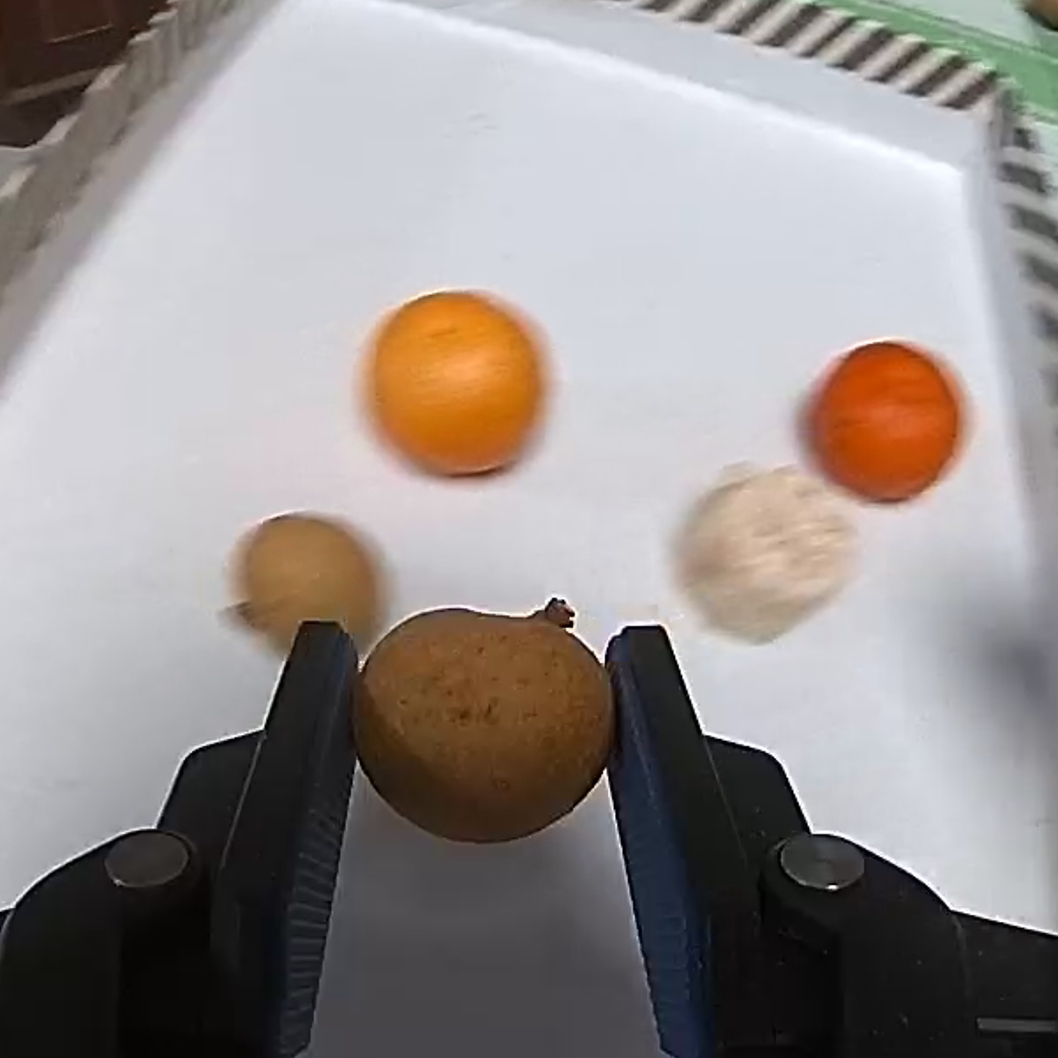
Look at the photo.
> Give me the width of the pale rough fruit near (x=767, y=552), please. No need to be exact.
Something like 3 cm.
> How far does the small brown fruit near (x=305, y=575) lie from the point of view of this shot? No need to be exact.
That's 16 cm.
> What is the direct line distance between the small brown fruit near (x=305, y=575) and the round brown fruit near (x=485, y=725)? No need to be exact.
Close to 7 cm.
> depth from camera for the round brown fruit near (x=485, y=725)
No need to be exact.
Close to 10 cm.
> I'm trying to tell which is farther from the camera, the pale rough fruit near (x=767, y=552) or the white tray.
The white tray, by depth.
